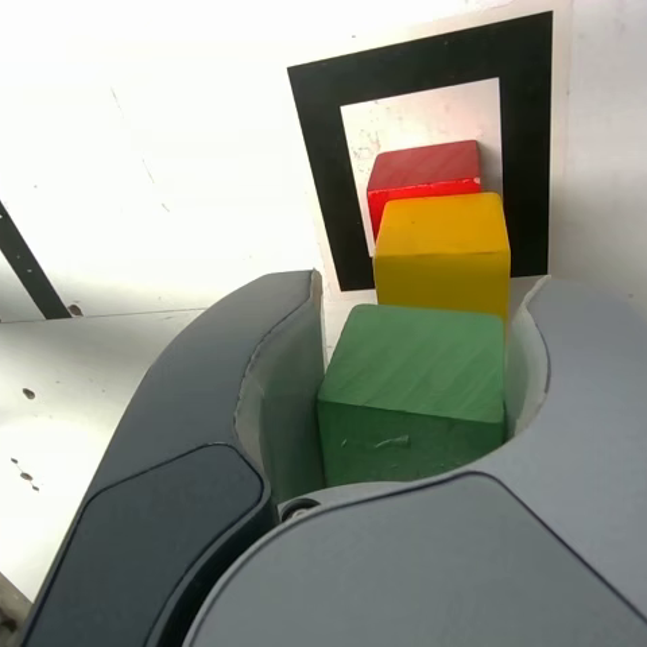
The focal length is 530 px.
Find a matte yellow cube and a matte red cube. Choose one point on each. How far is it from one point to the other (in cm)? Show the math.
Matte yellow cube: at (442, 250), depth ≈ 15.7 cm
Matte red cube: at (442, 169), depth ≈ 19.3 cm
Gap across the image ≈ 3.6 cm
Depth gap = 19.3 - 15.7 = 3.6 cm
Straight-line distance = sqrt(gap across the image^2 + depth gap^2) = sqrt(3.6^2 + 3.6^2) = 5.1 cm
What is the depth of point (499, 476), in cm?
6.1
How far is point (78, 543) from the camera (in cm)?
6.5
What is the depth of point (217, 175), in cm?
24.2
